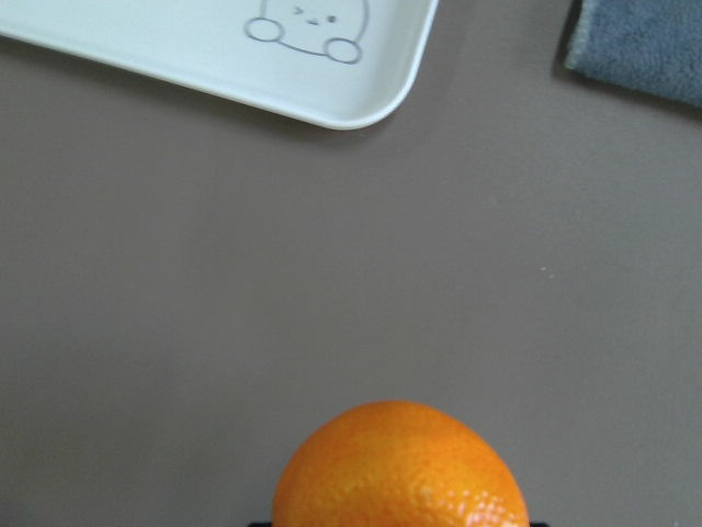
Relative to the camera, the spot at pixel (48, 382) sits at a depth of 10 in.
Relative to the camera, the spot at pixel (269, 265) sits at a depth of 10 in.
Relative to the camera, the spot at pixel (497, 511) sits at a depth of 5 in.
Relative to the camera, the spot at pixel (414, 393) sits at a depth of 9 in.
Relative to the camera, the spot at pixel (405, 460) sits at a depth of 5 in.
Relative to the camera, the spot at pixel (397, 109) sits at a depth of 10 in.
